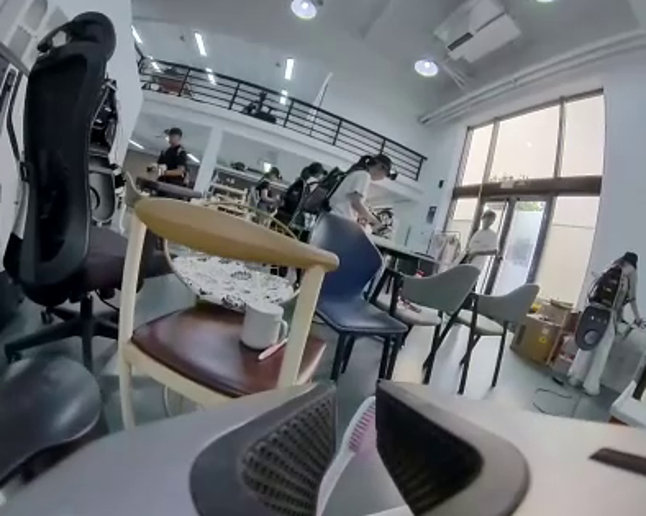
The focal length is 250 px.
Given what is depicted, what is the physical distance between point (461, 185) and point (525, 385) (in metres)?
4.924

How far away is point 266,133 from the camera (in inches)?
208.44

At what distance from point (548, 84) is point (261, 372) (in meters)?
6.014

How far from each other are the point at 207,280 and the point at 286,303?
0.266 m

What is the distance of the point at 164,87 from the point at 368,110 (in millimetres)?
5059

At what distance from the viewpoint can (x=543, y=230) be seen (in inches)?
124.61

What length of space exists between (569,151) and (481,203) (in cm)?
207.0

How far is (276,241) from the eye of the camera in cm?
32.4

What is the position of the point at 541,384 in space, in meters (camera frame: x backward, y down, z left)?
(-1.574, 1.154, -1.929)

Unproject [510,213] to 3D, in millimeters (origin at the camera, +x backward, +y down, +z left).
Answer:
(-3893, -862, -3542)

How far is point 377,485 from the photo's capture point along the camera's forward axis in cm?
63.2

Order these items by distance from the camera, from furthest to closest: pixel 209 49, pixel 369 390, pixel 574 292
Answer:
pixel 209 49 > pixel 574 292 > pixel 369 390

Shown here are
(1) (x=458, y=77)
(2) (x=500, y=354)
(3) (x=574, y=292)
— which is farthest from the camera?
(1) (x=458, y=77)

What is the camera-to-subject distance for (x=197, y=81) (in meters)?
5.091

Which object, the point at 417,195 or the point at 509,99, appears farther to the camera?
the point at 417,195

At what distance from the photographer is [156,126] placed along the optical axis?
511.8cm

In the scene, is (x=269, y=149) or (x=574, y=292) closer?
(x=574, y=292)

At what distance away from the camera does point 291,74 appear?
18.909 feet

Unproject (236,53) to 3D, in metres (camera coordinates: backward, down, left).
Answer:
(-5.326, -5.326, 2.382)

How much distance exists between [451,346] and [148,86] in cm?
765.0

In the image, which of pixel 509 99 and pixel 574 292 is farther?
pixel 509 99

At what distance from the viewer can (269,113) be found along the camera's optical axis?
17.786ft

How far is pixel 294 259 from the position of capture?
0.333m
